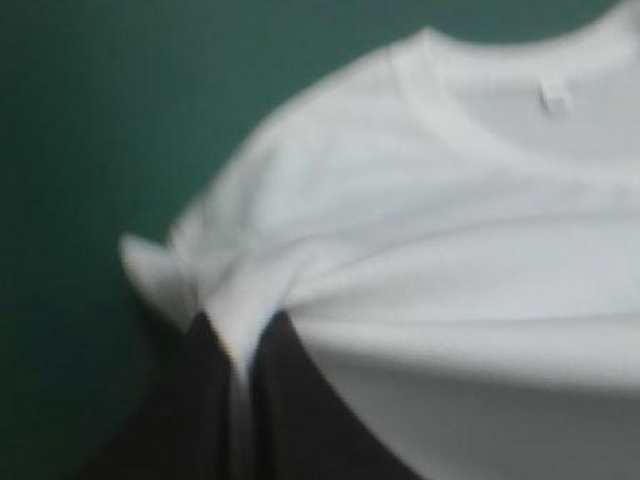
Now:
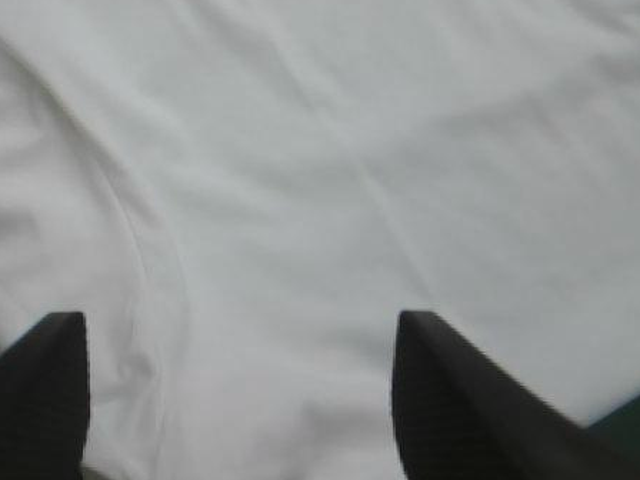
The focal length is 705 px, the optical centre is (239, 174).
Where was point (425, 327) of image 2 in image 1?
on the gripper
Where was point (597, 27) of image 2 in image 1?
out of view
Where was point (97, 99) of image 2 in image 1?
out of view
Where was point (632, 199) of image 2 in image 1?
out of view
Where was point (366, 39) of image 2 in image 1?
out of view
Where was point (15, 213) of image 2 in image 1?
out of view
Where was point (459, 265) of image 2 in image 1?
out of view
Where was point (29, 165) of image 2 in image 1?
out of view
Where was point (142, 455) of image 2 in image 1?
out of view
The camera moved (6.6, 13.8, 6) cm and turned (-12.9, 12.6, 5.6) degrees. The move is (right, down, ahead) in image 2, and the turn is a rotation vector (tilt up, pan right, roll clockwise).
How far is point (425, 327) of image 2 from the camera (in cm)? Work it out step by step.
Same point in image 1: it moves with the camera, so can't triangulate
Depth ~ 10.8 cm
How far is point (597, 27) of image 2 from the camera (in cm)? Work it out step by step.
Same point in image 1: out of view, so can't triangulate
Depth ~ 33.4 cm
